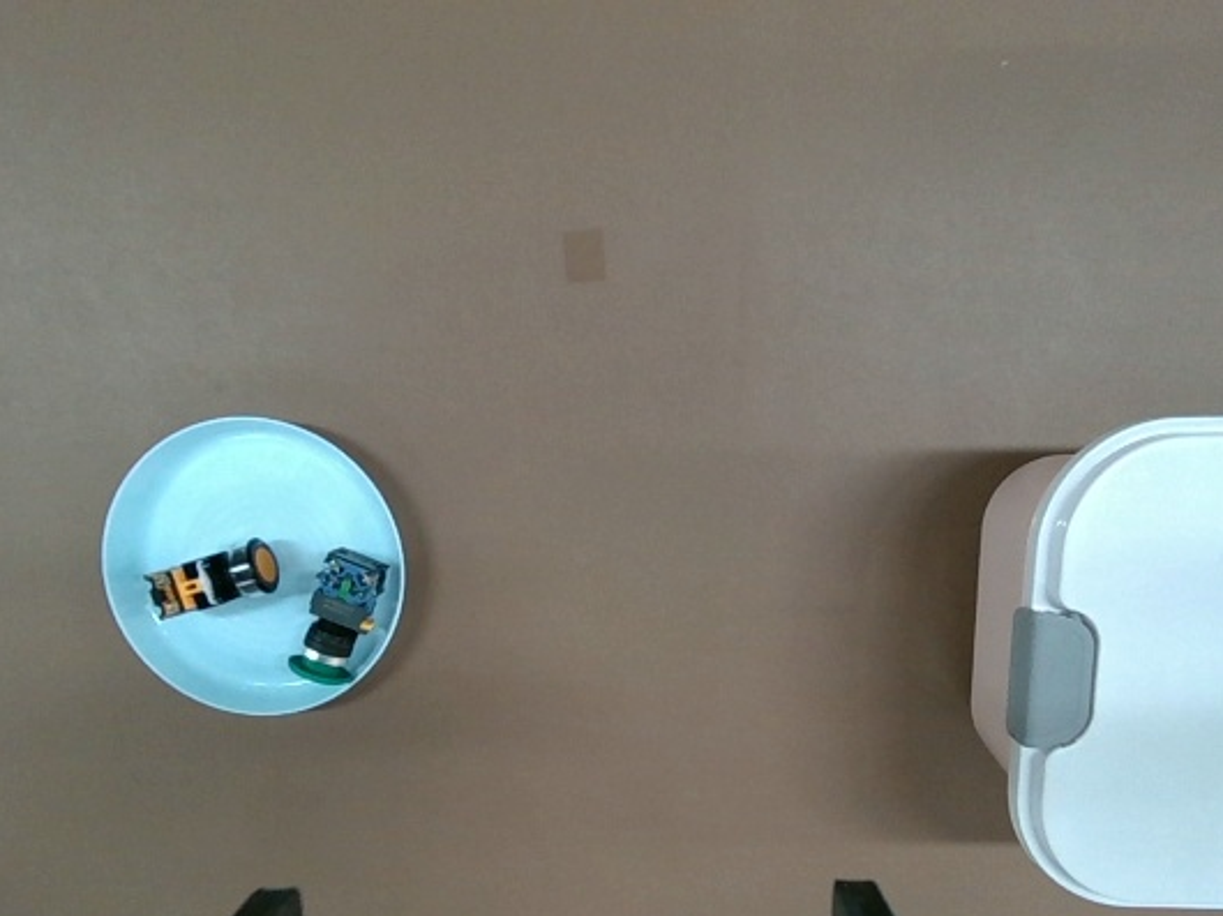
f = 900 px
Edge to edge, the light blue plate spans 7.3 in.
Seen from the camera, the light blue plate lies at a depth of 21.7 in.
